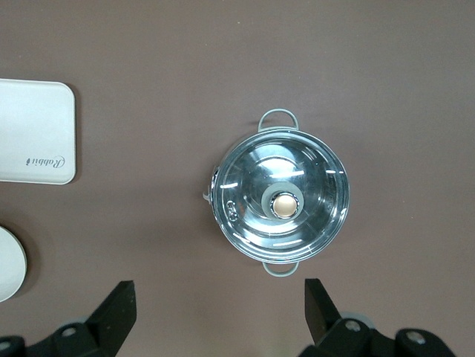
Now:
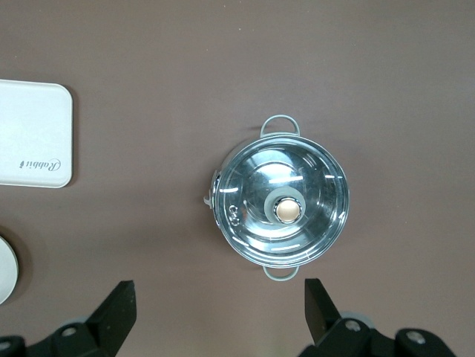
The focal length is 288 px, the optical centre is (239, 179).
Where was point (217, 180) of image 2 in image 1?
[215, 175]
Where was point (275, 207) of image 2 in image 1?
[272, 202]
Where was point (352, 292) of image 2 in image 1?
[356, 288]
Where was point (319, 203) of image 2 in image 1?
[320, 198]
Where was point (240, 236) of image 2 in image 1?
[239, 232]
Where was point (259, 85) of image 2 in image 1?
[259, 79]
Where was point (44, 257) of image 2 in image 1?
[51, 252]
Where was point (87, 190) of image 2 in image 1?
[90, 186]
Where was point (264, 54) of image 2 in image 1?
[264, 47]
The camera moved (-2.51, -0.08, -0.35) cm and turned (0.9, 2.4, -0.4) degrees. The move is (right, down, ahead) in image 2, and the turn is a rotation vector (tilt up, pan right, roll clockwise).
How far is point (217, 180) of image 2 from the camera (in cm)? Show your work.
Same point in image 1: (215, 175)
Lens distortion: small
Without the rotation = (215, 175) rotated by (-0.9, -2.4, 0.4) degrees = (203, 179)
Disparity in x = 203 - 217 = -14 px
Pixels from centre = 203 - 239 = -36 px
Depth = (focal length × move right - pixels from centre × move ahead) / disparity = (288 × (-2.51) - (-36) × (-0.35)) / (-14) = (-722.88 - 12.6) / (-14) = -735.48 / (-14) = 52.5 cm
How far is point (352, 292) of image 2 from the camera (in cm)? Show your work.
Same point in image 1: (356, 288)
Lens distortion: small
Without the rotation = (356, 288) rotated by (-0.9, -2.4, 0.4) degrees = (342, 292)
Disparity in x = 342 - 352 = -10 px
Pixels from centre = 342 - 239 = 103 px
Depth = (focal length × move right - pixels from centre × move ahead) / disparity = (288 × (-2.51) - 103 × (-0.35)) / (-10) = (-722.88 - (-36.05)) / (-10) = -686.83 / (-10) = 68.7 cm
